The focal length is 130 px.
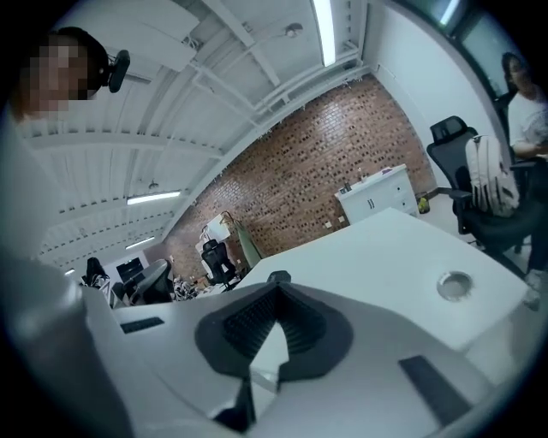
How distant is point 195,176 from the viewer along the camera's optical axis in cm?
288.1

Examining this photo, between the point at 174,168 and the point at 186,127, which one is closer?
the point at 186,127

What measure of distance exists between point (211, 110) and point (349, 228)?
232.3 centimetres

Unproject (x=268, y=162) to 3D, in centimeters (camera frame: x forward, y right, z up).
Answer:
(222.4, -13.8, 99.9)

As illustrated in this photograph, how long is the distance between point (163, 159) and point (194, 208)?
1688 millimetres

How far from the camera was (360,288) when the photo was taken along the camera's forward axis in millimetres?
222

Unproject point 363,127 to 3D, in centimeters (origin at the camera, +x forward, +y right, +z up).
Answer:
(152.7, 134.7, 139.6)

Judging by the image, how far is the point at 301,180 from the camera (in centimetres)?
208.9

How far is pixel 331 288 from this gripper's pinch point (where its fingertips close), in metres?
0.247

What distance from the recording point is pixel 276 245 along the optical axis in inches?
99.92

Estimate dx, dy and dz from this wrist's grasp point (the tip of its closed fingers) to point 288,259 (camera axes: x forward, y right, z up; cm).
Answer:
(49.3, 6.5, -14.9)

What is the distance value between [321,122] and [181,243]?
17.113ft

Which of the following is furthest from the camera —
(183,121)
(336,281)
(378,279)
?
(183,121)

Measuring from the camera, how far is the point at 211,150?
2.271 meters

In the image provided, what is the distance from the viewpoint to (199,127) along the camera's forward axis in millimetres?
1674

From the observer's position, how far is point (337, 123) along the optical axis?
5.457ft

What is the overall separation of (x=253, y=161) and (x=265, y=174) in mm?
363

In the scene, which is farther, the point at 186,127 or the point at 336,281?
the point at 186,127

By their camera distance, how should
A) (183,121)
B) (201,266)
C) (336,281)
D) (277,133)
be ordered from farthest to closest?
(201,266) > (277,133) > (183,121) > (336,281)

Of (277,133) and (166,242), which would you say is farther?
(166,242)

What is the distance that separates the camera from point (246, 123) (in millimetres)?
2167

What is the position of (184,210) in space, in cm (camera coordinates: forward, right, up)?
(340.9, -274.5, 19.6)

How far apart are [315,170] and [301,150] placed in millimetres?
402

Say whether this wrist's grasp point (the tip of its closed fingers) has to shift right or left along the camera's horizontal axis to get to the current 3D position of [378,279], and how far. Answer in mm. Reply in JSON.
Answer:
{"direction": "right", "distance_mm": 220}

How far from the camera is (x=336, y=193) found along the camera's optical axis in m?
1.939

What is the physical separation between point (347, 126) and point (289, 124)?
0.943 meters

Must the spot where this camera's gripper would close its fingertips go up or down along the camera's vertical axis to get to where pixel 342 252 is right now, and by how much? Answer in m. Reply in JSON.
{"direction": "down", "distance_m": 0.065}
